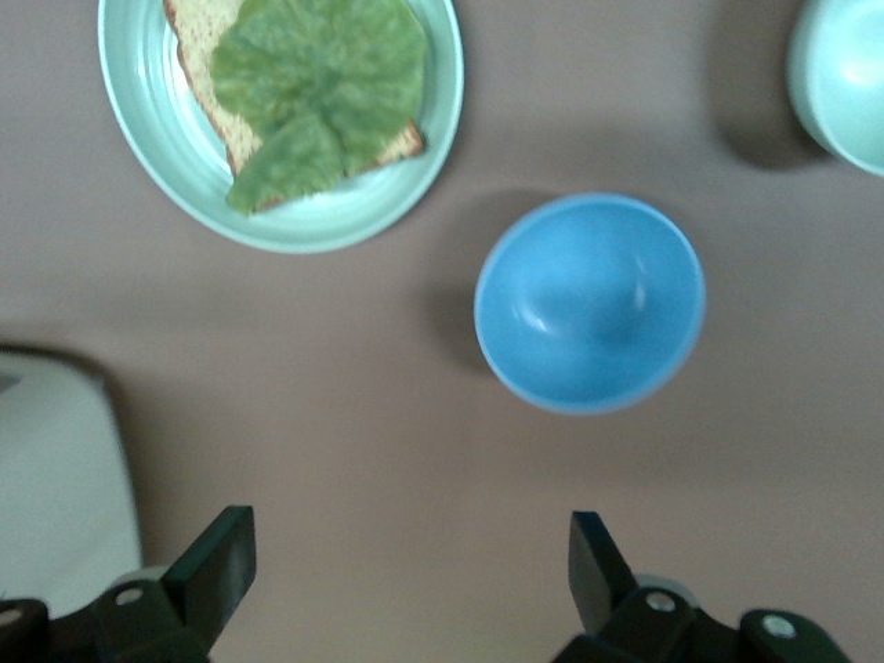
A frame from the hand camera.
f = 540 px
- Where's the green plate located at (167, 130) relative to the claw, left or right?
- left
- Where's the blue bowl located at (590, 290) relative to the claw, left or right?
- right
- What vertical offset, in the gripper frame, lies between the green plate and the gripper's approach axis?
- 6.7 in up
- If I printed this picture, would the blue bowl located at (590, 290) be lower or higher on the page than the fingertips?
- higher
